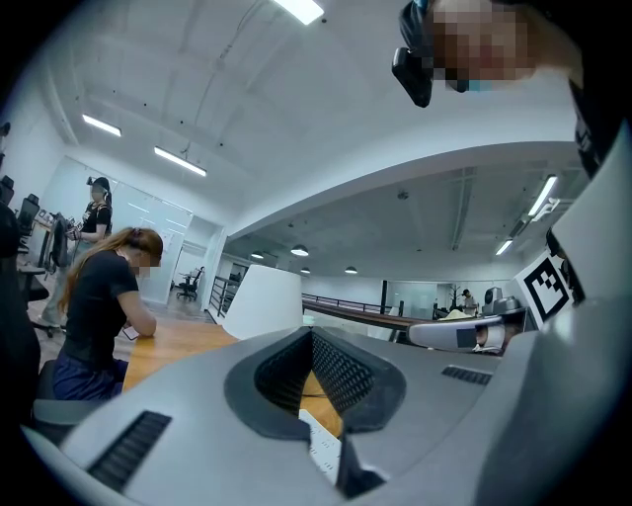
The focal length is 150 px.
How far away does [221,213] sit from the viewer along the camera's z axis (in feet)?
11.744

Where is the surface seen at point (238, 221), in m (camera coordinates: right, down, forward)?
(-1.904, -0.819, 3.570)

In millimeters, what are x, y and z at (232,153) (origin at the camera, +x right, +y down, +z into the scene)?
(-1839, -2308, 2817)

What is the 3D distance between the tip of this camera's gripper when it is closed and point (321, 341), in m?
0.021

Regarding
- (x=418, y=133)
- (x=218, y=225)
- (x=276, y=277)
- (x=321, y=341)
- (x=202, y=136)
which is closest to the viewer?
(x=321, y=341)

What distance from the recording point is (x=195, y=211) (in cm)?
310.6

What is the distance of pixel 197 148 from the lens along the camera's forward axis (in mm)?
2617

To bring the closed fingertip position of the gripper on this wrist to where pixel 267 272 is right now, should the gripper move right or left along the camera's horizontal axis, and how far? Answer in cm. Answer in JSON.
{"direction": "left", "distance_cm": 11.1}

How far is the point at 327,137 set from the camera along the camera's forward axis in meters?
1.955

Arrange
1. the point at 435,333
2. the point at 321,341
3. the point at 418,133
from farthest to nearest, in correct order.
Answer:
the point at 418,133, the point at 435,333, the point at 321,341

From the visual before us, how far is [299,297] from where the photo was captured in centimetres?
35.9

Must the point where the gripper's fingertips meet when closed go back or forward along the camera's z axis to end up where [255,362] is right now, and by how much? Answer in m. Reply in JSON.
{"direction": "back", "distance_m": 0.053}

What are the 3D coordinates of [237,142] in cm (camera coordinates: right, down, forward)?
(-159.2, -236.1, 254.2)

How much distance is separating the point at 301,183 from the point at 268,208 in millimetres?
839

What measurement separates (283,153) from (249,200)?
1.466m

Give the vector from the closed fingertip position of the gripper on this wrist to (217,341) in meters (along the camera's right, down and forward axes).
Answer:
(-0.444, 0.352, 0.451)

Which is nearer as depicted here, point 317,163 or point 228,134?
point 317,163

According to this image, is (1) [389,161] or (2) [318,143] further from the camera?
(2) [318,143]

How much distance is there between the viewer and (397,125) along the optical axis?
45.27 inches

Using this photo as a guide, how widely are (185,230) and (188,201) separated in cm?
74.7

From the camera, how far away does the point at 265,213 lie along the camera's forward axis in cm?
247.5

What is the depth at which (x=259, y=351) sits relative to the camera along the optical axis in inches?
2.61

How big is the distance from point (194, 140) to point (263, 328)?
14.054ft

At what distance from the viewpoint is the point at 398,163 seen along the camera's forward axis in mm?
1024

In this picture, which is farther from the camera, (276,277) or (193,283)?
(193,283)

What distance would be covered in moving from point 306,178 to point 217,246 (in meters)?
3.081

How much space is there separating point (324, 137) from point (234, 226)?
3032 millimetres
